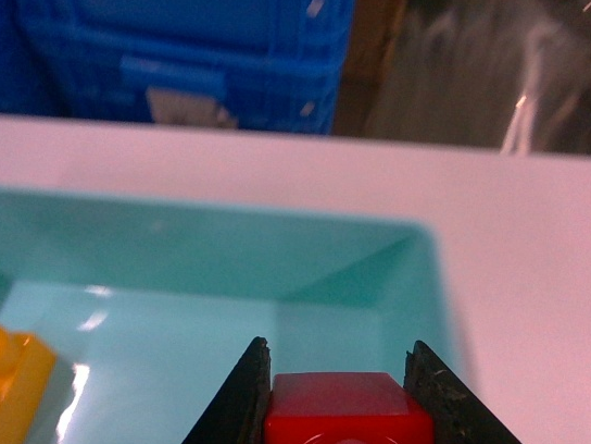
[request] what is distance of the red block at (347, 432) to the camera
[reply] Close to 2.9 inches.
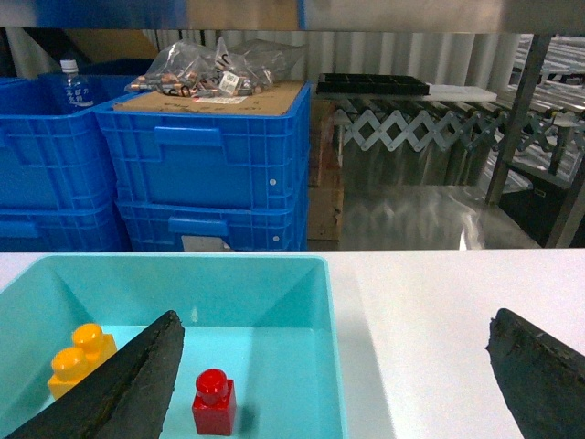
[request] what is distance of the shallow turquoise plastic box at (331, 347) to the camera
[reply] Close to 11.8 inches.
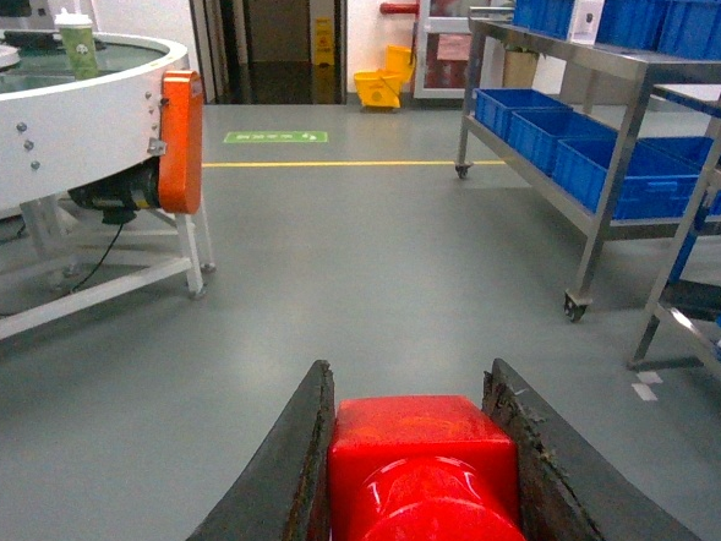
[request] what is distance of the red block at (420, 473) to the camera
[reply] Close to 3.0 inches.
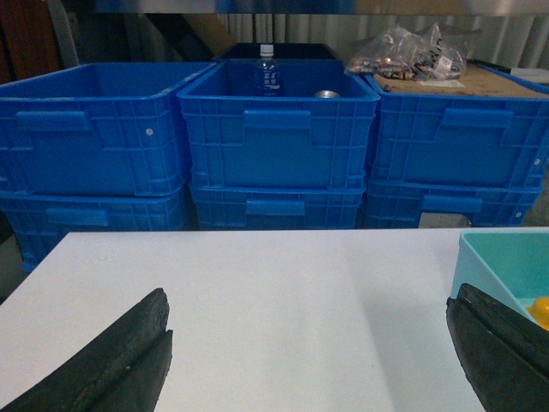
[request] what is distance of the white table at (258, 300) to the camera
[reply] Close to 17.8 inches.
